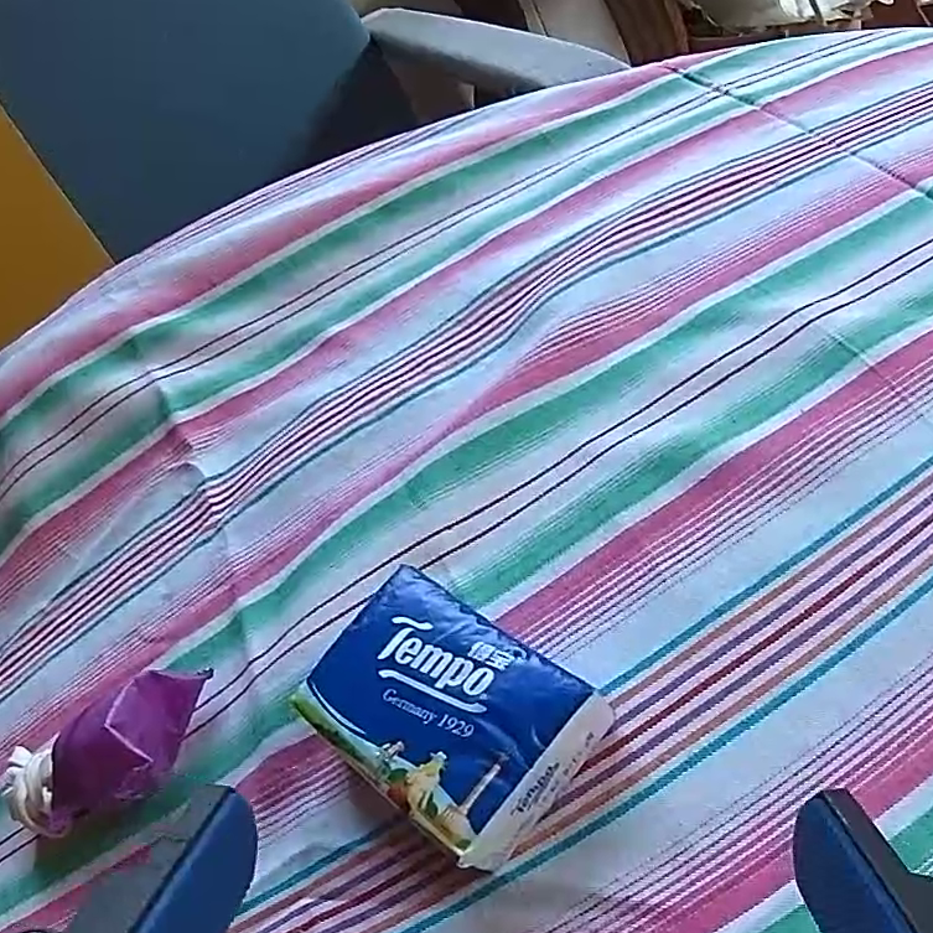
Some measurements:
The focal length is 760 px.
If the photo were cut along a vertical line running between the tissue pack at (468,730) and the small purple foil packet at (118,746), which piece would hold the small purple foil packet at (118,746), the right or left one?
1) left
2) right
1
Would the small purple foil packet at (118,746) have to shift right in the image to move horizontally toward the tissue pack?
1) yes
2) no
1
